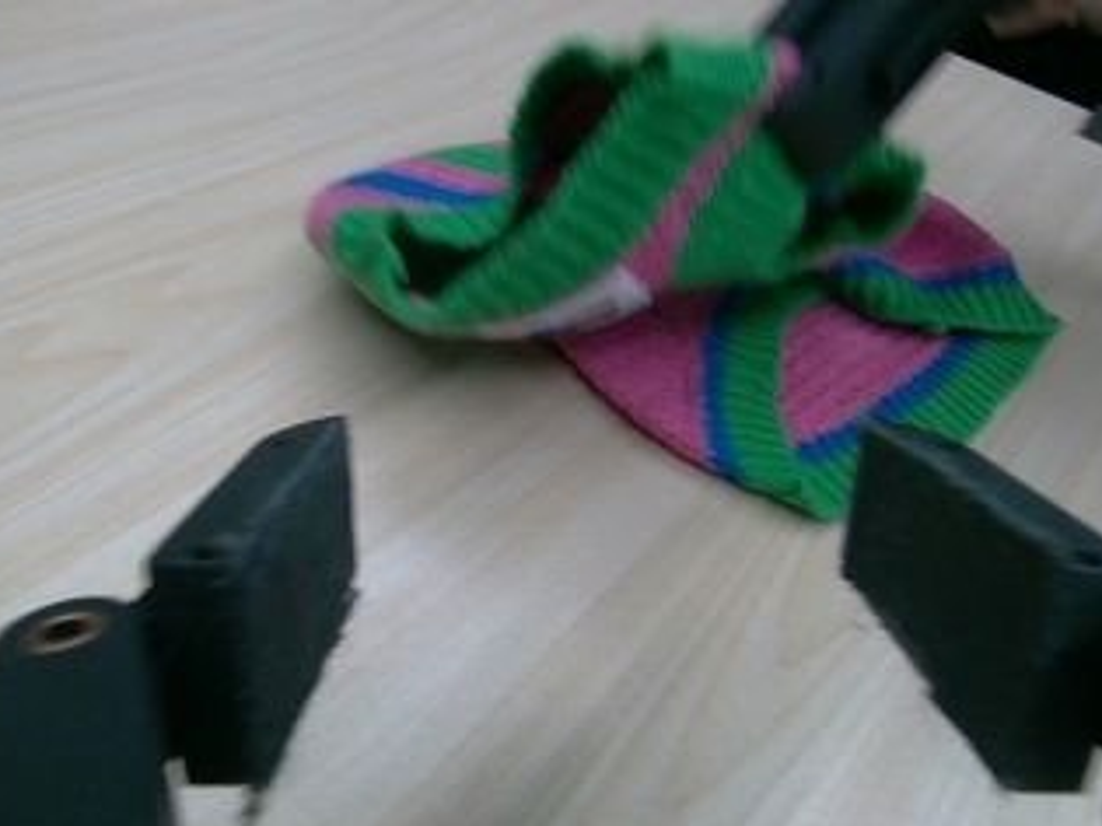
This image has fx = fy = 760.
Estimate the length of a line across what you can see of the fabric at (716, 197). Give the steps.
True size ≈ 9.3 cm
Edge pixels: (617, 406), (787, 49)
Size in the image = sqrt((787 - 617)^2 + (406 - 49)^2) = 395 px
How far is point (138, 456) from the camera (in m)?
0.176
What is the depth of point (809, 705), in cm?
16.0
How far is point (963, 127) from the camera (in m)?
0.359
